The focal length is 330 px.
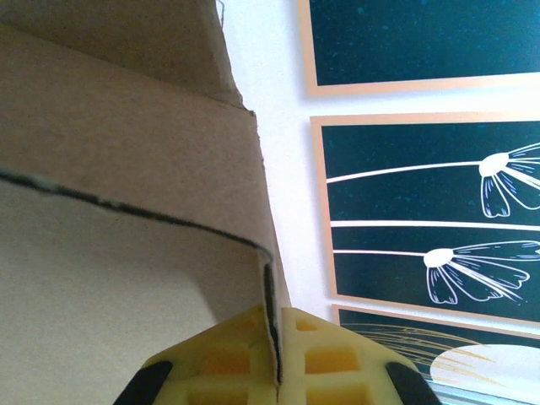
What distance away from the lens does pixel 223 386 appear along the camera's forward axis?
59 mm

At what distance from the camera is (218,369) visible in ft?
0.235

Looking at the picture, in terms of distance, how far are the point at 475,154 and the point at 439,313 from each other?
0.941 feet

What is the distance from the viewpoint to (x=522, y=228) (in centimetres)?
35.9

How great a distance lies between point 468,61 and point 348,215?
0.682 ft

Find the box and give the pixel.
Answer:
[126, 169]

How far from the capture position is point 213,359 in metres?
0.072

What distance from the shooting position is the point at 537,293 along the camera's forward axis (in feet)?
1.368

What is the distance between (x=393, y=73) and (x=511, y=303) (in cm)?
36.1

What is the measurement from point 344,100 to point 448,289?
313mm

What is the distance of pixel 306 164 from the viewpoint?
0.381 metres

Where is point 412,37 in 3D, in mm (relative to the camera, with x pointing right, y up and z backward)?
(117, 135, -268)

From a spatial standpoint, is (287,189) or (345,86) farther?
(287,189)

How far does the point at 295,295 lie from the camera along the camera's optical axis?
57.4 cm

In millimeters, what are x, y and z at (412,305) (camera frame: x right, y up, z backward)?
(219, -153, -506)

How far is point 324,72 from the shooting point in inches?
12.06

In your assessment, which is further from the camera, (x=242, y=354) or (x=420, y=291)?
(x=420, y=291)

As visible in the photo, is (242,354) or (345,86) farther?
(345,86)
